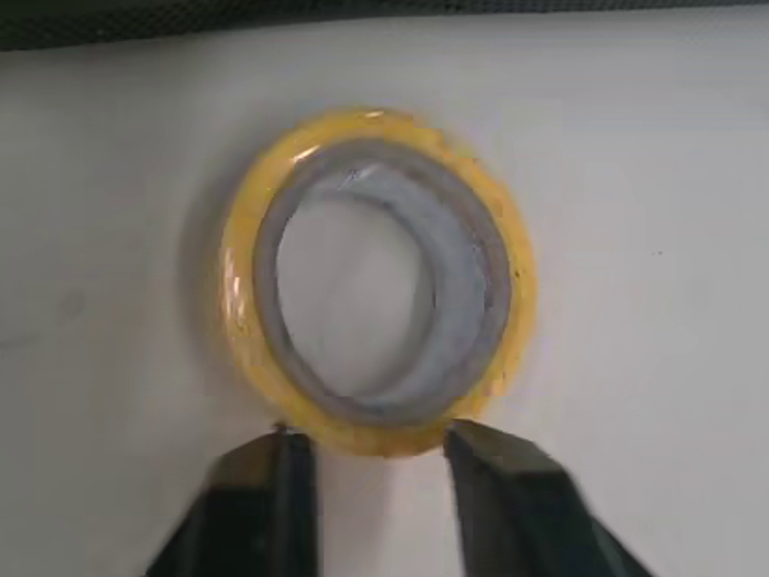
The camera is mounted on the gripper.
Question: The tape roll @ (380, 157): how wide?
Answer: Approximately 5.0 centimeters.

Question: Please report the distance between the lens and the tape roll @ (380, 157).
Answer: The camera is 11.3 centimeters from the tape roll @ (380, 157).

